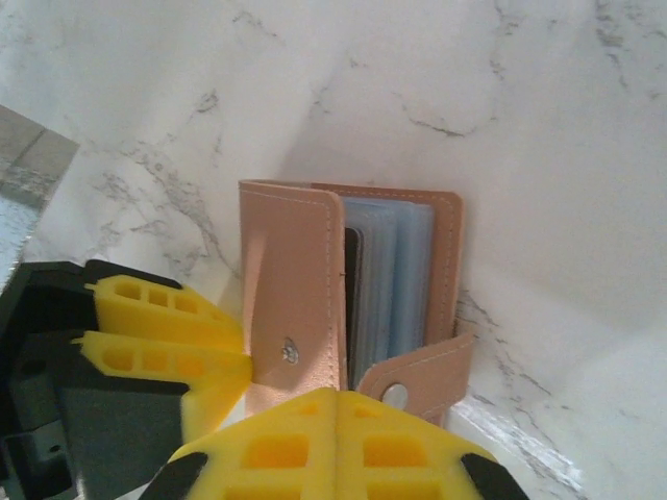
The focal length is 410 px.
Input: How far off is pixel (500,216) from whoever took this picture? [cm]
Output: 12.6 centimetres.
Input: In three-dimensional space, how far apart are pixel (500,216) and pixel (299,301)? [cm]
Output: 6.7 centimetres.
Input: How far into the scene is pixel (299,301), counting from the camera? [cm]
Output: 11.7 centimetres.
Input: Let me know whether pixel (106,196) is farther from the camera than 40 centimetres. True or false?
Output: False.
